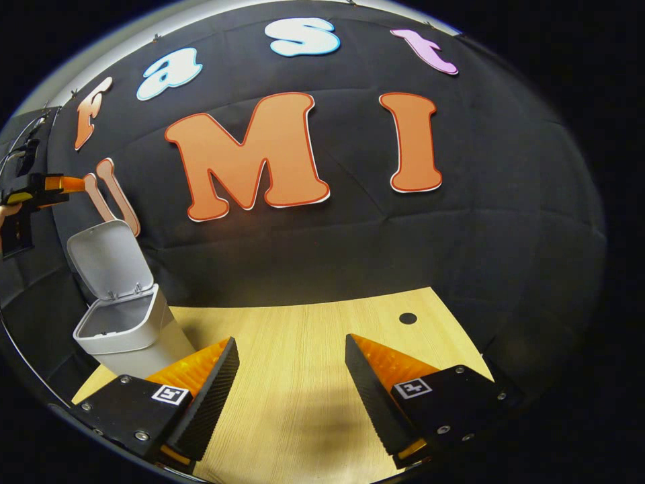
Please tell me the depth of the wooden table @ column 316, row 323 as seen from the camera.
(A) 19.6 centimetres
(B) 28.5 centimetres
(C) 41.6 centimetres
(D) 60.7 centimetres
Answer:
D
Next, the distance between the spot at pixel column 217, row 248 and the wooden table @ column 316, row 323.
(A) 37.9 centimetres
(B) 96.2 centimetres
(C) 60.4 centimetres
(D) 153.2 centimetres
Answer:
A
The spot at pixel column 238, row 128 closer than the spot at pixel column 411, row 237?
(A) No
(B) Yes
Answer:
B
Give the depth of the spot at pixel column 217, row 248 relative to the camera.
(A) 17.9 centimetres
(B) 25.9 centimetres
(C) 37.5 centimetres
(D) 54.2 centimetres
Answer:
D
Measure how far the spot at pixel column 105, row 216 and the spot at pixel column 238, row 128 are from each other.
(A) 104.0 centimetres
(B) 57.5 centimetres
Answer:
B
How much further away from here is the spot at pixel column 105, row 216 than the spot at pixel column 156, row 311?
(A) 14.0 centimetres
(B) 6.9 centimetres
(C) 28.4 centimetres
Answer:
A
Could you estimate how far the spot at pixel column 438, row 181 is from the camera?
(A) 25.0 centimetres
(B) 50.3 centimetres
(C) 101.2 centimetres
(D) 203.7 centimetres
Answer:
B
